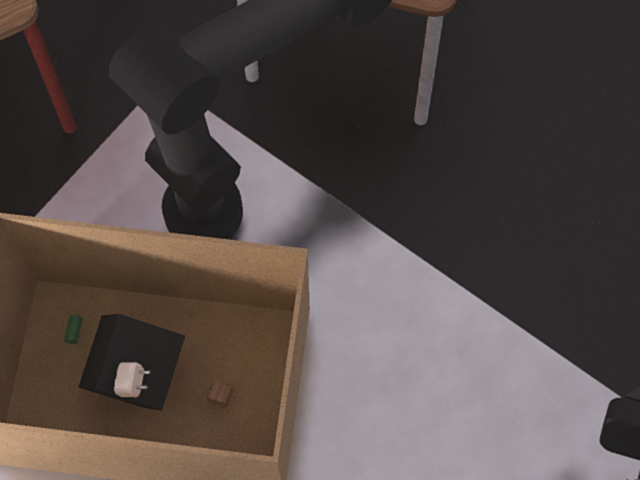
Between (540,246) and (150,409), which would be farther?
(540,246)

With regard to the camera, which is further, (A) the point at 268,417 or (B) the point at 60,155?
(B) the point at 60,155

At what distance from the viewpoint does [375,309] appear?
1748 mm

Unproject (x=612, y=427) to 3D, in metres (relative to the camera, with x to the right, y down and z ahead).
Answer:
(0.318, 0.204, 1.407)

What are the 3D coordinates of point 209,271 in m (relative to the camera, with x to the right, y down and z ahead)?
(-0.140, 0.040, 1.643)

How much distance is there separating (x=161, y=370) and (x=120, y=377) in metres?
0.062

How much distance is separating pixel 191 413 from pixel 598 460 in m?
0.531

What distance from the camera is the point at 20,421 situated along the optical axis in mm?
1688

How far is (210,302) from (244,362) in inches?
3.83

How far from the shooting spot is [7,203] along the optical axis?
2.712 meters

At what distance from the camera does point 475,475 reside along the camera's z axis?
166.2cm

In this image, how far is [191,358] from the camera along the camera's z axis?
1.720 meters

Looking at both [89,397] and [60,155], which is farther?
[60,155]

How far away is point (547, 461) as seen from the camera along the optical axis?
1.668m

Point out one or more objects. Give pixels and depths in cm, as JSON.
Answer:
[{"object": "plug", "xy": [129, 379], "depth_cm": 155.9}]

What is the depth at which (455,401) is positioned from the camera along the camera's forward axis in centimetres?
169.9

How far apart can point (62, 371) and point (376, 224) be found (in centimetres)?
109.9

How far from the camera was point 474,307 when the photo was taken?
5.736 ft
